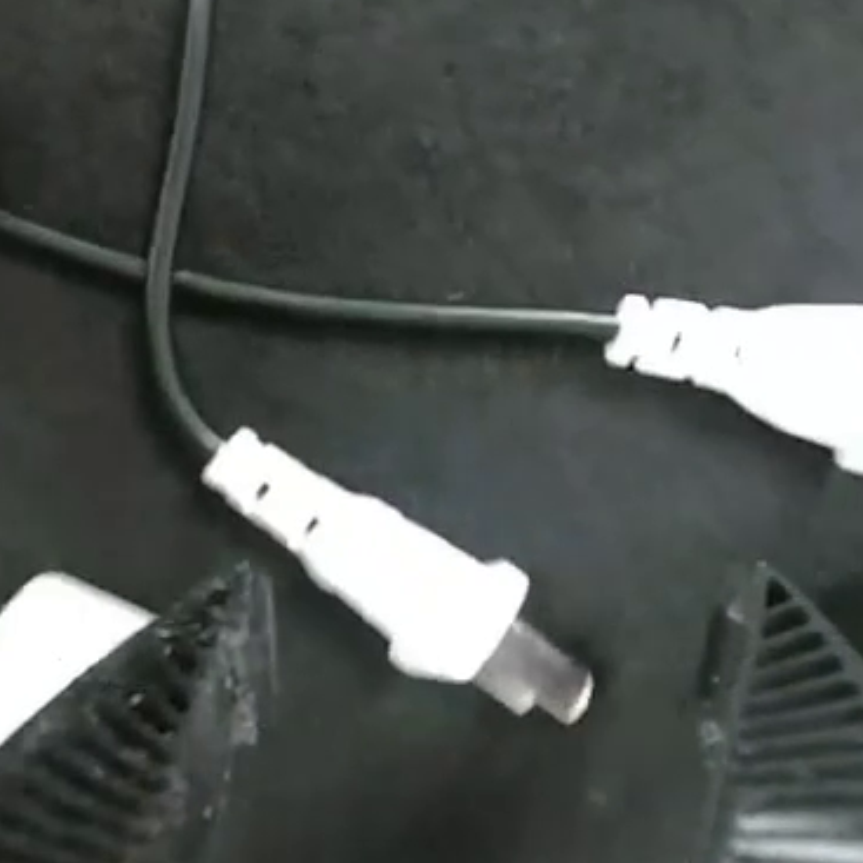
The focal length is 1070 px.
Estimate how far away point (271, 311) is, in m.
0.14
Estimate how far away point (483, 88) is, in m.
0.13
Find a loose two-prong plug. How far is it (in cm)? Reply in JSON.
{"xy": [386, 579], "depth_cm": 13.2}
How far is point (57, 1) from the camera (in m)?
0.13
